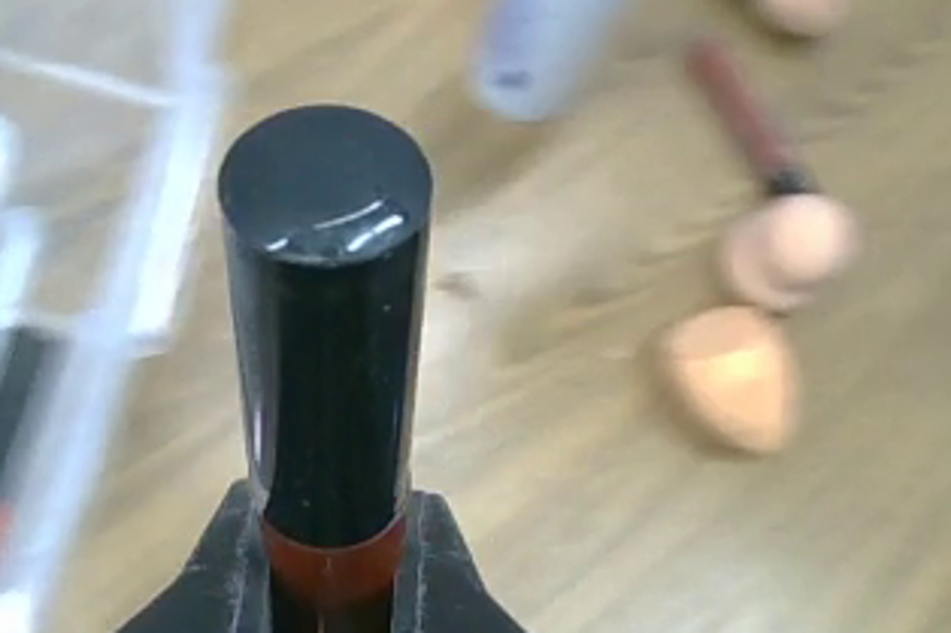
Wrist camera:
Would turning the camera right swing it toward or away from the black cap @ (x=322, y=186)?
Away from.
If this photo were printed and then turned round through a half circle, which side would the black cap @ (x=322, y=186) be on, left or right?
Right.
